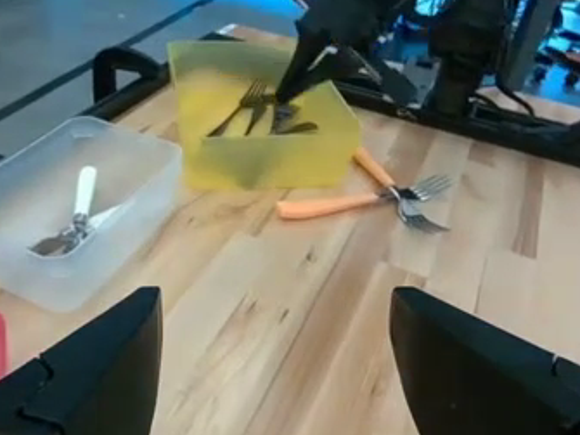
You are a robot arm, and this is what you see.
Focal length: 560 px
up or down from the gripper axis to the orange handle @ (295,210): down
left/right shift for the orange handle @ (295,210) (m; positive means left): -0.056
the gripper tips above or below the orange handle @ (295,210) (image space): below
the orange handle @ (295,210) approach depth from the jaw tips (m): 0.420
